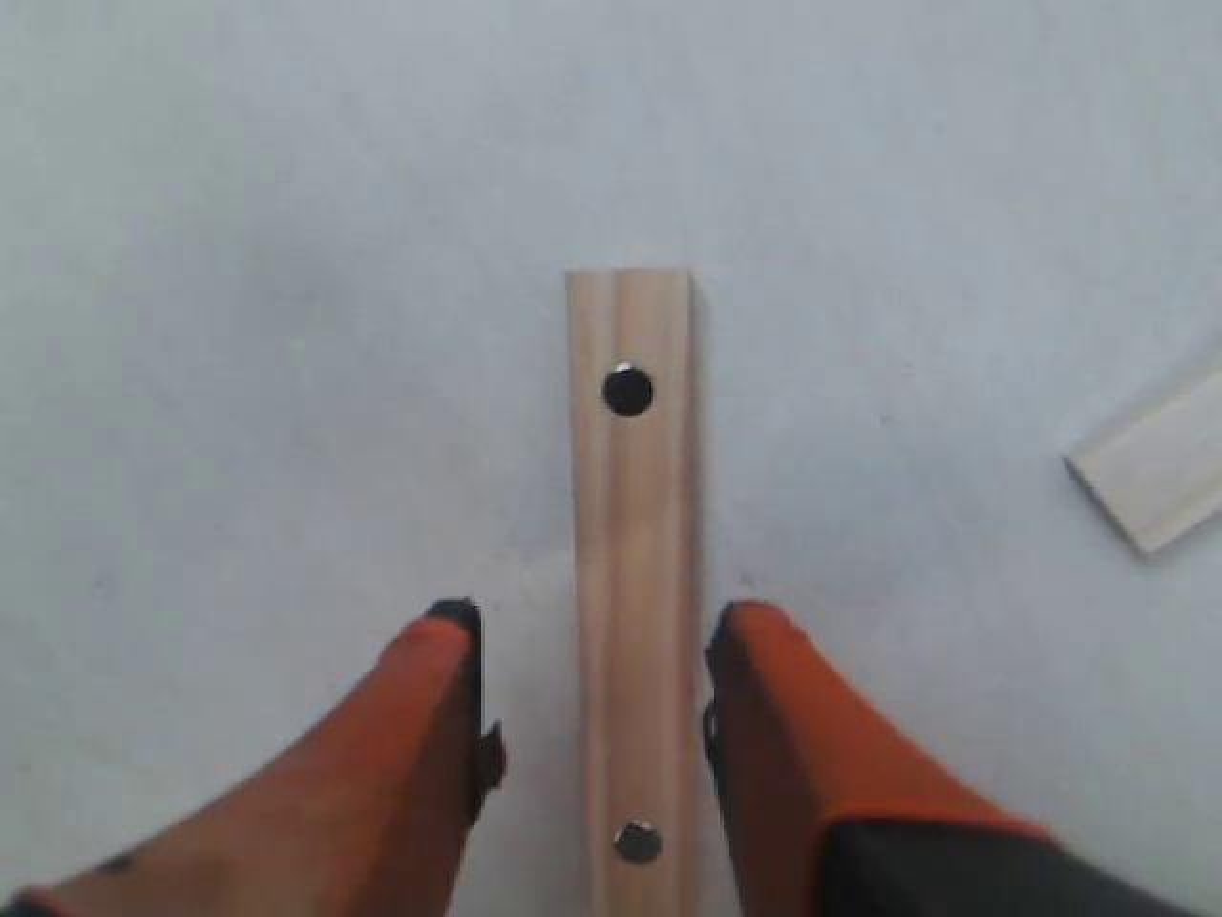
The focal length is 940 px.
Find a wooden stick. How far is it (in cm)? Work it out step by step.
Pixel: (631, 316)
Opposite edges: (578, 595), (693, 592)
Apparent size = sqrt((693 - 578)**2 + (595 - 592)**2) = 115 px
Real size ~ 1.8 cm
Distance from the camera = focal length * real size / apparent size = 940 * 1.8 / 115 = 14.7 cm
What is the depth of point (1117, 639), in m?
0.153
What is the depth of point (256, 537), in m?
0.156
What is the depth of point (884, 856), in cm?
6.7
